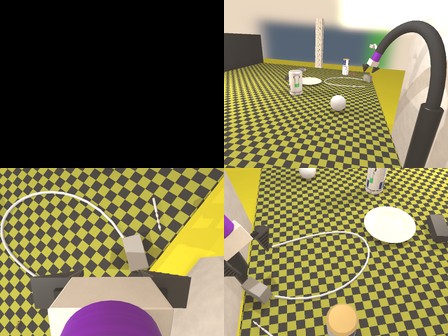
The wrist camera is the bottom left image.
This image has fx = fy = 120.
From the hand camera, give the bolt's vertical offset from the gripper centerline. In cm, please. Answer in JSON. Count down as positive.
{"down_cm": 14.8}
From the hand camera, give the block's vertical offset from the gripper centerline. In cm, please. Answer in JSON. Positive means down.
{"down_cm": -1.9}
From the hand camera, give the drill bit's vertical offset from the gripper centerline. In cm, please. Answer in JSON. Positive means down.
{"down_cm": -8.3}
